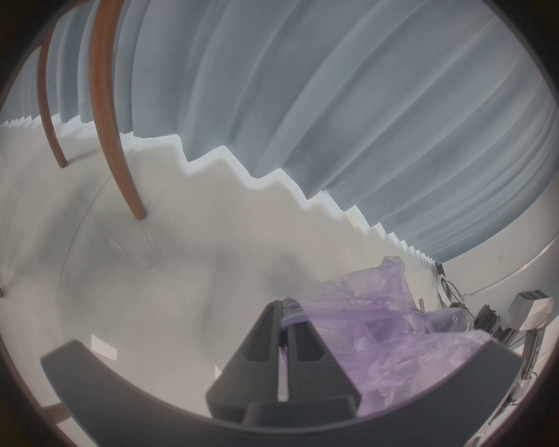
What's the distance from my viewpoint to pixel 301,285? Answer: About 36.9 cm.
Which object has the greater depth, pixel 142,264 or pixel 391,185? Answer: Pixel 391,185.
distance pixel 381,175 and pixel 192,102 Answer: About 56.2 cm.
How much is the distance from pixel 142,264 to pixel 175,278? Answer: About 7.2 cm.
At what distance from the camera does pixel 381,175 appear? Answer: About 42.9 cm.
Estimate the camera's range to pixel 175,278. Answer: About 24.3 cm.
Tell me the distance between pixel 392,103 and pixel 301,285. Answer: About 49.7 cm.
